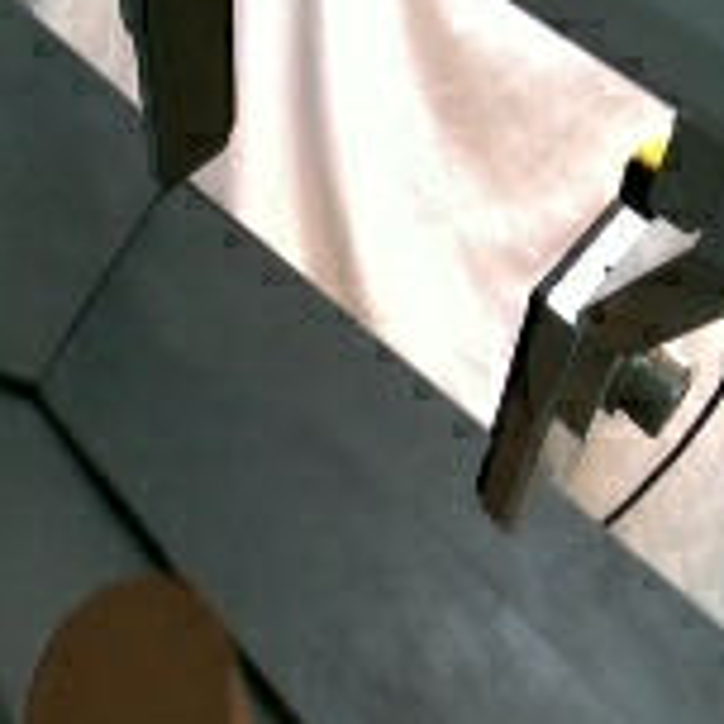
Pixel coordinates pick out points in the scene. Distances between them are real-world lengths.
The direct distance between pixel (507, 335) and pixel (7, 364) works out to 0.361 metres.
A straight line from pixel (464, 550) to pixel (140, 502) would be 0.187 metres long.
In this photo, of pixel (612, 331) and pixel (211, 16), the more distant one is pixel (211, 16).
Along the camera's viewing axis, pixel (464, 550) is 0.423 metres out.
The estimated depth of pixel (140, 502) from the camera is 0.422 metres.
